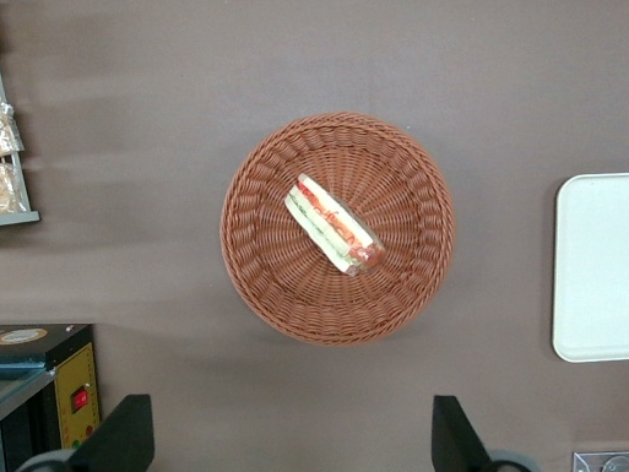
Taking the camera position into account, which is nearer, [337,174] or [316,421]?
[337,174]

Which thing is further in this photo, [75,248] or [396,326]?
[75,248]

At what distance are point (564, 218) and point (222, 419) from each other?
53.7 centimetres

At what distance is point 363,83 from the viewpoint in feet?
1.971

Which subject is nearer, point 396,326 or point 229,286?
point 396,326

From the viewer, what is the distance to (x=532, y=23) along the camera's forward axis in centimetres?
58.6

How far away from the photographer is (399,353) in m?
0.643

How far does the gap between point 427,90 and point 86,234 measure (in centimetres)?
47.7

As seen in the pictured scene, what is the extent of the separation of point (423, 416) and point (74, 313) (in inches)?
20.01

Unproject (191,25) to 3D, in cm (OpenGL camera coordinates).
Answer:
(-15.0, 25.8, -59.5)

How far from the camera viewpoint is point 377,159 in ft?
1.947

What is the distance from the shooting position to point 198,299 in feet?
2.097

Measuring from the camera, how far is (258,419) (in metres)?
0.657

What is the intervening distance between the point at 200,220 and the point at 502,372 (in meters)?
0.460

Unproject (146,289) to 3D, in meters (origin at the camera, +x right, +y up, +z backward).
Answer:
(-0.223, -0.072, -0.639)

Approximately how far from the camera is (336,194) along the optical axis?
1.984 ft

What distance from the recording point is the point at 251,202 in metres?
0.585

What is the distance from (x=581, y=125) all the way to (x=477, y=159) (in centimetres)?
13.9

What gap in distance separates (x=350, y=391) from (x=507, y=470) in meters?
0.577

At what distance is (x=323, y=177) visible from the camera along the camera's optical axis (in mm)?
602

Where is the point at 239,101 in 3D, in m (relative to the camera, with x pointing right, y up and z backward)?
(-0.093, 0.169, -0.606)
